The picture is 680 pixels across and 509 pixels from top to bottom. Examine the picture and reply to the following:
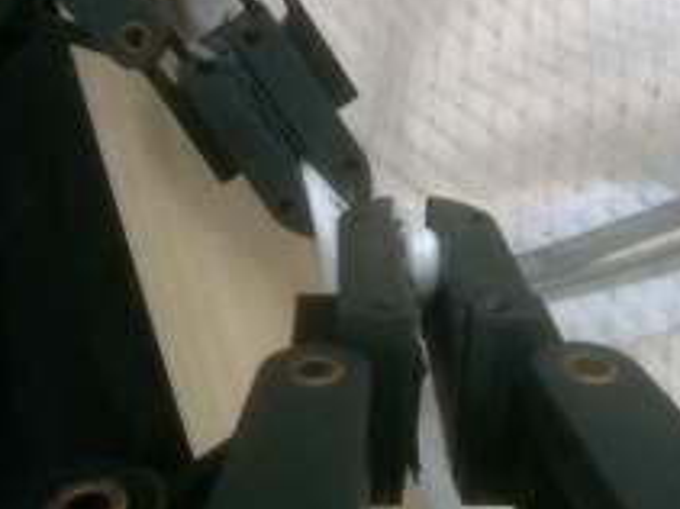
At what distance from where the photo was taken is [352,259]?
8.5 centimetres

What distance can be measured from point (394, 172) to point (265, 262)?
3.3 cm

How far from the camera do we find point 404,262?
0.282 feet

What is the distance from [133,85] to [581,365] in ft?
0.404

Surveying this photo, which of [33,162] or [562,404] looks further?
[33,162]

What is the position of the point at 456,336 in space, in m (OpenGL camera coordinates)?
(0.013, -0.009, -0.077)

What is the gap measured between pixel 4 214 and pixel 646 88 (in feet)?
0.530

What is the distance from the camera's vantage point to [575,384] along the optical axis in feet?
0.215

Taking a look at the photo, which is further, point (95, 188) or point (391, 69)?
point (95, 188)

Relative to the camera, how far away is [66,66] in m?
0.192

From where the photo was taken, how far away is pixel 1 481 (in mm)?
200

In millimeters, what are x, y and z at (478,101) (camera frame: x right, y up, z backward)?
(30, 33, -147)

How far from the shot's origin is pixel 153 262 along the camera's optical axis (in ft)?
0.482

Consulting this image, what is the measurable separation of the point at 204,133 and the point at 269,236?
1.46 inches

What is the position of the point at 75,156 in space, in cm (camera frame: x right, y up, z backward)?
(-7.2, 2.7, -18.9)

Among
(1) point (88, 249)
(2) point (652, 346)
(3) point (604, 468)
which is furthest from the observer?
(1) point (88, 249)

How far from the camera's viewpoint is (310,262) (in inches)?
5.71

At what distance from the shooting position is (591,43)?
0.487 ft

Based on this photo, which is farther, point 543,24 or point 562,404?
point 543,24

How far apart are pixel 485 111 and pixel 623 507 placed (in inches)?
4.22

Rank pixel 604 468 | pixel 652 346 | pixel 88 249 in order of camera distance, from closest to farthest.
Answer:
pixel 604 468 → pixel 652 346 → pixel 88 249

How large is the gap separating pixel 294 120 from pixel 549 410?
0.065 meters

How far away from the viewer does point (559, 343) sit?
7.2cm
